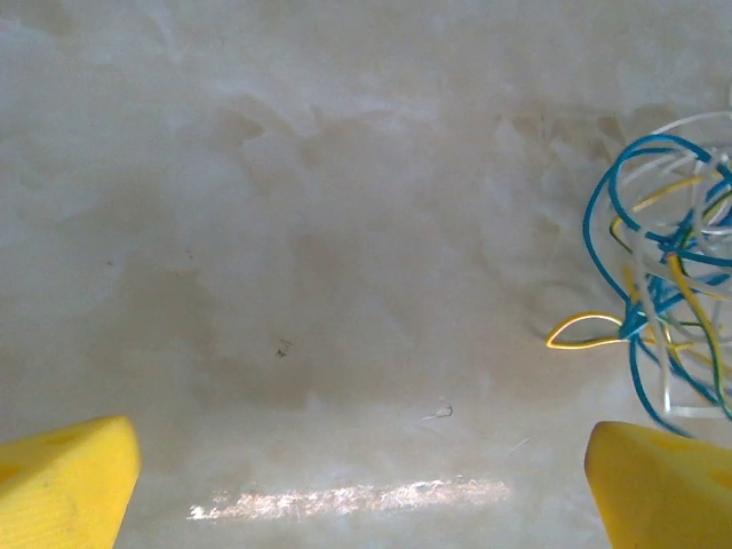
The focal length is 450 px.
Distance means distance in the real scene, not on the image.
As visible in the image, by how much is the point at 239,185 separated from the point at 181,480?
8.6 cm

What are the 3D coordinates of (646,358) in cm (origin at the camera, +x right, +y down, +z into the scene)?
(11.0, 3.1, 16.9)

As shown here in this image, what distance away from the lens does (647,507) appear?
77mm

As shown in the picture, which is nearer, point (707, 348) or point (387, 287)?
point (387, 287)

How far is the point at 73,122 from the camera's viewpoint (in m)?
0.121

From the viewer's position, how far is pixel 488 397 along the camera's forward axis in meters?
0.152

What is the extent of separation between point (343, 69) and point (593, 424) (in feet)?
0.495

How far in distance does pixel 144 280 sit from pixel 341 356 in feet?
0.199

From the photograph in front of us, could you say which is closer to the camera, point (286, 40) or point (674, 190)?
point (286, 40)

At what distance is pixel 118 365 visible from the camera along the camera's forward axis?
4.84 inches

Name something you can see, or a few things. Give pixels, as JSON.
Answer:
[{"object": "cables", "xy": [669, 287]}]

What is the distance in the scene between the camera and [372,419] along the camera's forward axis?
0.464ft

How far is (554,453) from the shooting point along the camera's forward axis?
0.158 meters

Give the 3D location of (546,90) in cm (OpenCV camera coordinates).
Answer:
(6.7, -6.7, 15.9)

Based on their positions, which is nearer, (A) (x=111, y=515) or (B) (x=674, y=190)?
(A) (x=111, y=515)

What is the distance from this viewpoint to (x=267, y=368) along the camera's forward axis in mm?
133

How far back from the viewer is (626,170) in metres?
0.167

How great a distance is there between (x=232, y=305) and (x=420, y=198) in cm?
6.8
